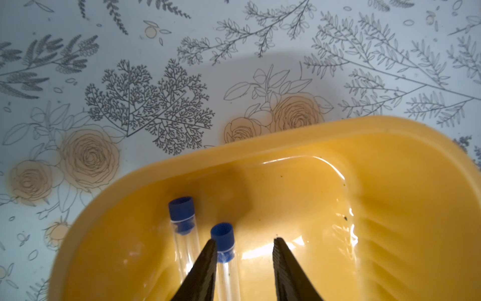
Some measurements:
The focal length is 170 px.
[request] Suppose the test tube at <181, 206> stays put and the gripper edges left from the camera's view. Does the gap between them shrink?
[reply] yes
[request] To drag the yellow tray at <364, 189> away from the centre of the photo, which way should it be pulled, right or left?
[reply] right
